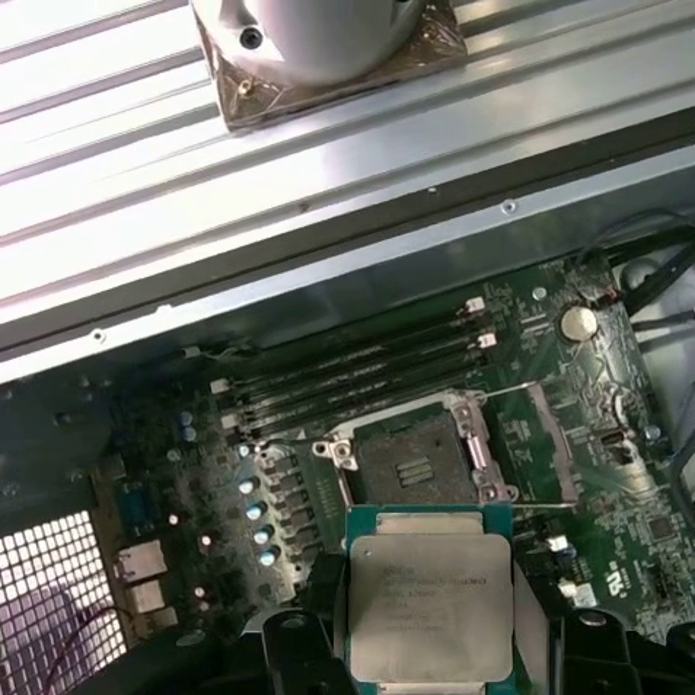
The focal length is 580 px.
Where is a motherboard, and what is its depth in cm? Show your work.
Location: (500, 389)
Edge pixels: (164, 556), (663, 437)
Apparent size = sqrt((663 - 164)^2 + (556 - 437)^2) = 513 px
Actual size: about 28.0 cm
Depth = focal length * actual size / apparent size = 580 * 28.0 / 513 = 31.7 cm
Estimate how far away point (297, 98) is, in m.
0.358
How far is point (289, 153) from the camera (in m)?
0.366
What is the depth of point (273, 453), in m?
0.327
